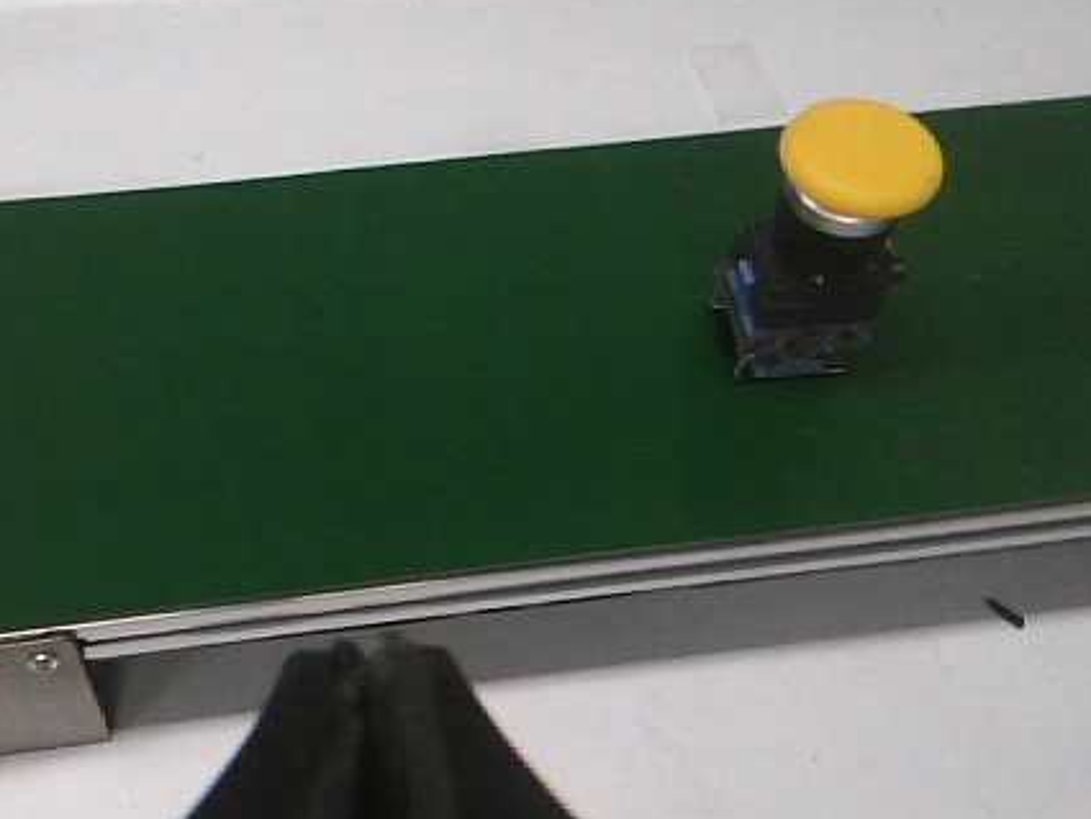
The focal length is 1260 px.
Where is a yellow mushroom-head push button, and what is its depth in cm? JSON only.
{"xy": [807, 275], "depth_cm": 32.4}
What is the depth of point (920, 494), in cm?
33.4
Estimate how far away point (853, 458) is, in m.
0.340
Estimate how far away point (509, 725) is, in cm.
37.3
